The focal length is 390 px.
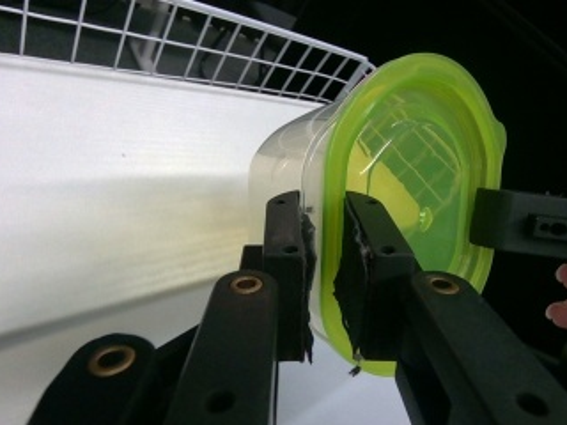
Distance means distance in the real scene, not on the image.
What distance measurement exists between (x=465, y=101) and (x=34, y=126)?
0.202 m

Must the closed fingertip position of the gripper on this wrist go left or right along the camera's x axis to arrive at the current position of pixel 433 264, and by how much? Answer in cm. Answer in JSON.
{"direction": "right", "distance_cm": 5.8}

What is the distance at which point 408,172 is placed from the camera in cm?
16.4

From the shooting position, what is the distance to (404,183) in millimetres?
165

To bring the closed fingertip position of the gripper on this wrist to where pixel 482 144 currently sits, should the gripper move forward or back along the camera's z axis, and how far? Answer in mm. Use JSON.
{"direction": "forward", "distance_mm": 53}

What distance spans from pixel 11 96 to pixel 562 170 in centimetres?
109.3

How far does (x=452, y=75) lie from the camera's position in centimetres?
15.0

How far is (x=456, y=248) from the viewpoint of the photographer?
175mm

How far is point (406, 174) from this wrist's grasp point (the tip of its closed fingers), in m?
0.070

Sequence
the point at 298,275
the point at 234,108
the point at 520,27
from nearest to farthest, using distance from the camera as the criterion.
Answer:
the point at 298,275
the point at 234,108
the point at 520,27

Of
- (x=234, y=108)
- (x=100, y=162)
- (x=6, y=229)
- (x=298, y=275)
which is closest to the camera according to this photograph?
(x=298, y=275)

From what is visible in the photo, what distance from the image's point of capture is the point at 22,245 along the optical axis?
159 millimetres

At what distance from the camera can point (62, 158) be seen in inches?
7.50

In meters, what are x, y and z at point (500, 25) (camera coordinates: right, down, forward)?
(0.527, -0.454, 0.924)

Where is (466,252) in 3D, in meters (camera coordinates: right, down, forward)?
(0.084, 0.018, 0.176)

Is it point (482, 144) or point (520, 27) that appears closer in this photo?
point (482, 144)

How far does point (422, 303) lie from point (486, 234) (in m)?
0.123

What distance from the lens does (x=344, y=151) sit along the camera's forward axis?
4.39 inches

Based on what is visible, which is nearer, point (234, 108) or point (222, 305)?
point (222, 305)

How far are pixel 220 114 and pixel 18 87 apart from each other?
12.5 centimetres

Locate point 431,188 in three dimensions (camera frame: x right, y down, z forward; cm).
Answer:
(6.5, -1.0, 16.7)

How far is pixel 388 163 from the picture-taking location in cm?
16.2

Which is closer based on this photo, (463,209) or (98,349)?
(98,349)

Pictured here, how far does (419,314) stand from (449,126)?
0.122 meters

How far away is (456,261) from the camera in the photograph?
0.578 ft

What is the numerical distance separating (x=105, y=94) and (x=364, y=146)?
16.2 centimetres

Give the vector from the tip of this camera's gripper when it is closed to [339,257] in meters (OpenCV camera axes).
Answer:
(0.006, 0.005, -0.004)
